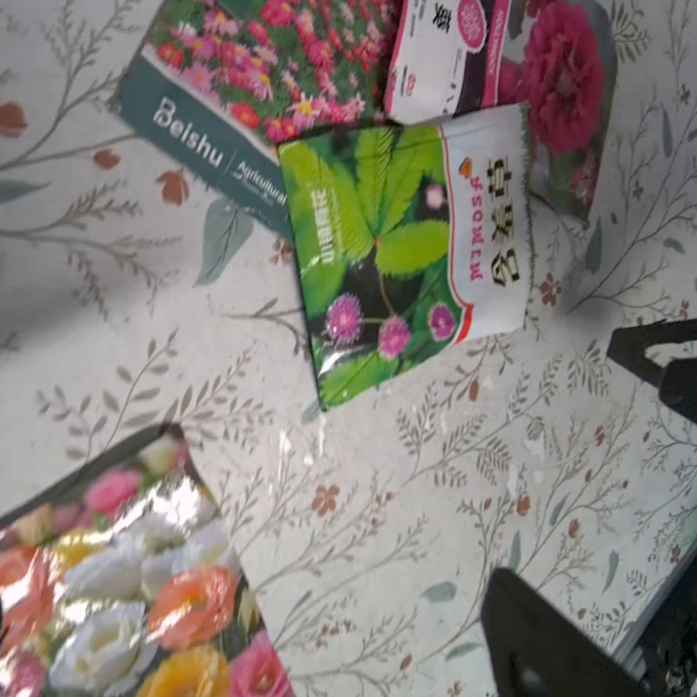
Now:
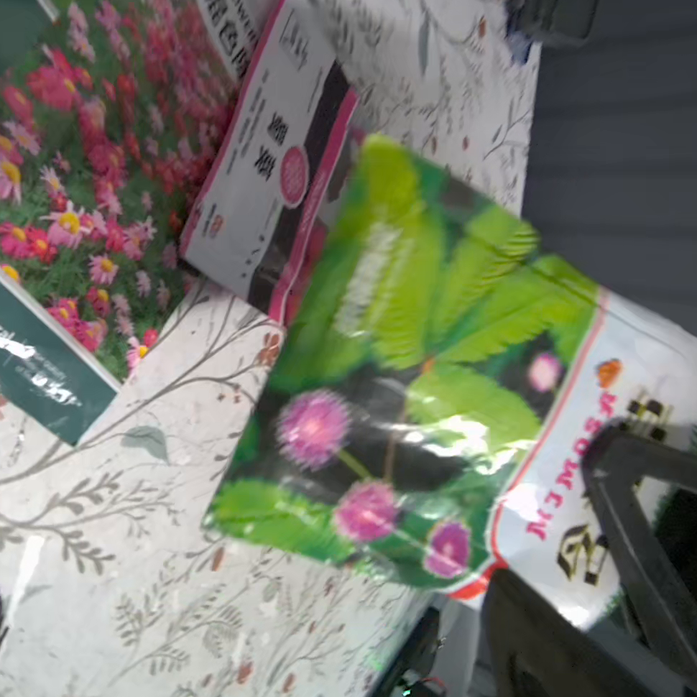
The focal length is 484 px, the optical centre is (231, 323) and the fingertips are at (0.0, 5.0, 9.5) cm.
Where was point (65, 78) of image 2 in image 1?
[283, 3]
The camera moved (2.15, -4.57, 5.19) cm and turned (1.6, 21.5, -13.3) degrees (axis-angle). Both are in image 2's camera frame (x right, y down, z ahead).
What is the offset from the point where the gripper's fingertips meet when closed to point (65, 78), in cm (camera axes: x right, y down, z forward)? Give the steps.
Same point in image 1: (283, 3)
Lens distortion: small
With the camera's turn undone = (283, 3) rotated by (-1.6, -21.5, 13.3) degrees = (172, 20)
Parallax in x = 172 − 65 = 107 px
Pixels from centre = 172 − 231 = -59 px
Depth = (focal length × move right − pixels from centre × move ahead) / parallax = (484 × 2.15 − (-59) × 5.19) / 107 = (1040.6 − (-306.21)) / 107 = 1346.81 / 107 = 12.6 cm
Right of the camera ≈ -4.3 cm
Down from the camera ≈ -6.0 cm
From the fingertips = (right, down, depth) − fingertips = (-4.3, -6.0, 12.6) − (0.0, 5.0, 9.5) = (-4.3, -11.0, 3.1) cm
Between the fingers? no
